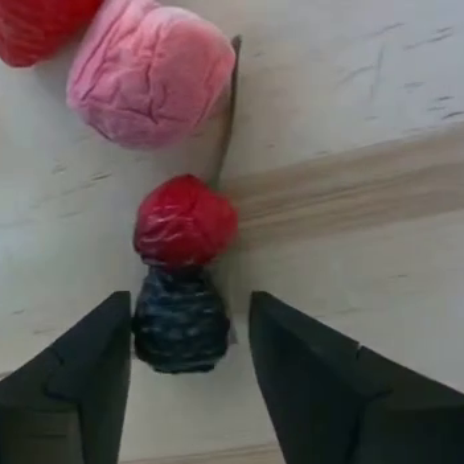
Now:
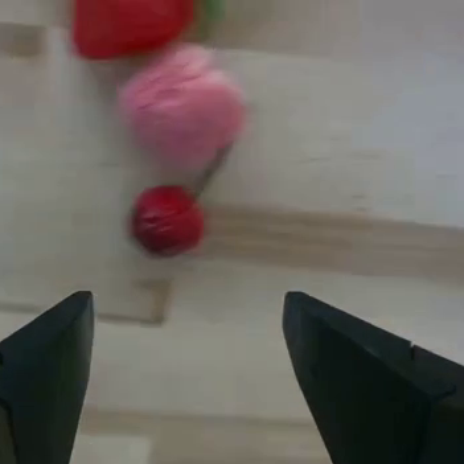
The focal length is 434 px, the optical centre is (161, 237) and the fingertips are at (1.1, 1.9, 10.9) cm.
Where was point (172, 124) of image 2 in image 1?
[127, 101]
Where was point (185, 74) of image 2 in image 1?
[118, 32]
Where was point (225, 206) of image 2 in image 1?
[258, 176]
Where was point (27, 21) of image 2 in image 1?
out of view
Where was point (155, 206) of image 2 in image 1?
[156, 213]
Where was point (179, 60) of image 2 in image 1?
[107, 18]
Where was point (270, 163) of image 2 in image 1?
[297, 100]
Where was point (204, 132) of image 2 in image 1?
[170, 94]
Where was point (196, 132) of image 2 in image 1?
[162, 101]
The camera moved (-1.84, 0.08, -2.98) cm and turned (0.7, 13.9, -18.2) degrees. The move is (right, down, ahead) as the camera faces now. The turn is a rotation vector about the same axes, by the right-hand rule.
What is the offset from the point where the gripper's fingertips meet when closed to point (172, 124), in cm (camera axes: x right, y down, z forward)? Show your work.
Same point in image 1: (127, 101)
Lens distortion: small
With the camera's turn undone = (127, 101) rotated by (-0.7, -13.9, 18.2) degrees = (65, 81)
Parallax in x = 65 − 172 = -107 px
Pixels from centre = 65 − 161 = -96 px
Depth = (focal length × move right − pixels from centre × move ahead) / parallax = (434 × (-1.84) − (-96) × (-2.98)) / (-107) = (-798.56 − 286.08) / (-107) = -1084.64 / (-107) = 10.1 cm
Right of the camera = (x − centre x) × depth / focal length = (172 − 161) × 10.1 / 434 = 0.3 cm
Down from the camera = (y − centre y) × depth / focal length = (124 − 237) × 10.1 / 434 = -2.6 cm
From the fingertips = (right, down, depth) − fingertips = (0.3, -2.6, 10.1) − (1.1, 1.9, 10.9) = (-0.8, -4.5, -0.8) cm
Would the fingertips close on that exact spot? no
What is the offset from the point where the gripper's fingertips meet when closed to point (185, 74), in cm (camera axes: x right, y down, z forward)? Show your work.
Same point in image 1: (118, 32)
Lens distortion: small
With the camera's turn undone = (118, 32) rotated by (-0.7, -13.9, 18.2) degrees = (79, 11)
Parallax in x = 79 − 185 = -106 px
Pixels from centre = 79 − 161 = -82 px
Depth = (focal length × move right − pixels from centre × move ahead) / parallax = (434 × (-1.84) − (-82) × (-2.98)) / (-106) = (-798.56 − 244.36) / (-106) = -1042.92 / (-106) = 9.8 cm
Right of the camera = (x − centre x) × depth / focal length = (185 − 161) × 9.8 / 434 = 0.5 cm
Down from the camera = (y − centre y) × depth / focal length = (74 − 237) × 9.8 / 434 = -3.7 cm
From the fingertips = (right, down, depth) − fingertips = (0.5, -3.7, 9.8) − (1.1, 1.9, 10.9) = (-0.6, -5.6, -1.1) cm
Would the fingertips close on that exact spot? no
